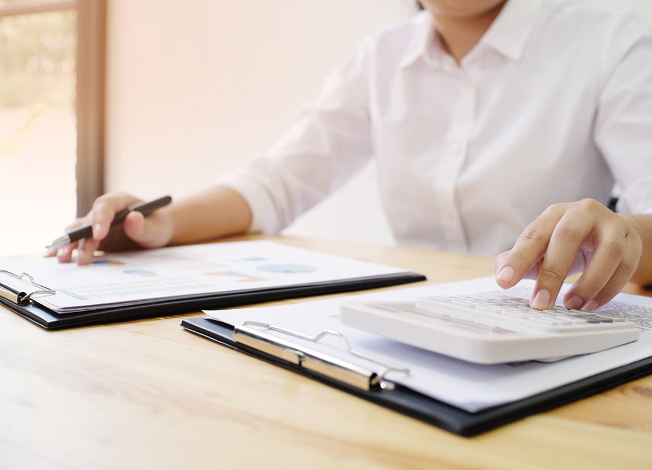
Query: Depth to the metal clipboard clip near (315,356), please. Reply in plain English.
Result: 54.4 cm, roughly.
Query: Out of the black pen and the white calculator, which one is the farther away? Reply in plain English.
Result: The black pen, by depth.
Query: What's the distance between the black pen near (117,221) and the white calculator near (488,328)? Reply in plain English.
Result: I'd say 46.2 cm.
